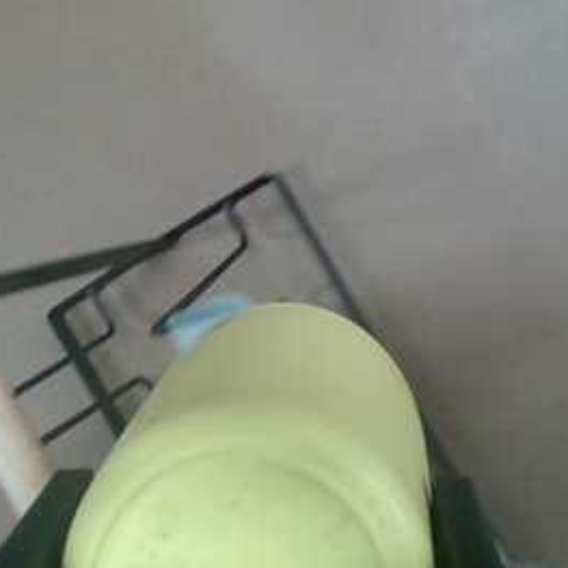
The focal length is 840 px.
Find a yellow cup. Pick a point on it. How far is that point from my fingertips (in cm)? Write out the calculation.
Where the fingertips would meet: pixel (267, 513), depth ≈ 16.4 cm
Yellow cup: pixel (247, 556), depth ≈ 12.2 cm
Ahead = object depth - fingertip depth = 12.2 - 16.4 = -4.2 cm
Right of the fingertips ≈ 0.0 cm
Down from the fingertips ≈ -0.9 cm
Total distance = sqrt(ahead^2 + right^2 + down^2) = sqrt((-4.2)^2 + 0.0^2 + (-0.9)^2) = 4.3 cm
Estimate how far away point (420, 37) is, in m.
0.366
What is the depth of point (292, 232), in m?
0.382
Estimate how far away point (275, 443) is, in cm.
12.3
